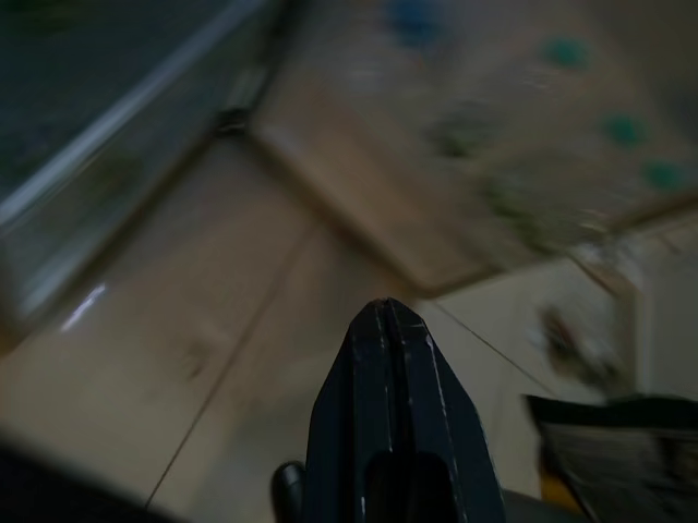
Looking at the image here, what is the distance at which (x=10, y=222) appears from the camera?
319 mm

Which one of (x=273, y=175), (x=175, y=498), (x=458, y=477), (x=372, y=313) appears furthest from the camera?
(x=273, y=175)

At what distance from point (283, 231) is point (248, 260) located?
3.40 inches

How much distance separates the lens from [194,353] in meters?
0.66

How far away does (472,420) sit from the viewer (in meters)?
0.07

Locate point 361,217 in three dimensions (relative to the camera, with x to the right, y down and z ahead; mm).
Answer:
(24, -85, 804)

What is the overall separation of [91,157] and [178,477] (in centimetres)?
46.1

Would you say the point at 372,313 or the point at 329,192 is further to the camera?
the point at 329,192

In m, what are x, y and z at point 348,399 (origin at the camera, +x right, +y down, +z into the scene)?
(0.000, 0.024, 0.077)

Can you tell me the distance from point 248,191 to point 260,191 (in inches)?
0.88

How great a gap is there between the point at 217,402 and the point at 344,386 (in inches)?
25.32

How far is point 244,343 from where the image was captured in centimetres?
70.9

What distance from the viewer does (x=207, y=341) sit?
681mm

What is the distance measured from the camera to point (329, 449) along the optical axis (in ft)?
0.23

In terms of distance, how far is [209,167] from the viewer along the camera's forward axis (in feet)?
2.56

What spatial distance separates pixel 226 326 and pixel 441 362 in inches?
26.19

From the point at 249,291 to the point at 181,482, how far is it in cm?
30.1

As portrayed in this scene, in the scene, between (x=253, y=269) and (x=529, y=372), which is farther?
(x=529, y=372)

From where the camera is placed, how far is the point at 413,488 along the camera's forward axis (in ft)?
0.22

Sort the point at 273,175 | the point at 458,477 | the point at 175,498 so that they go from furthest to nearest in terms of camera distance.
the point at 273,175, the point at 175,498, the point at 458,477

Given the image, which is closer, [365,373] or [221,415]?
[365,373]

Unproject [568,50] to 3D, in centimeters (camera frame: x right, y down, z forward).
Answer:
(18.9, -18.3, 36.9)

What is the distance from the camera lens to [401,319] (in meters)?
0.09
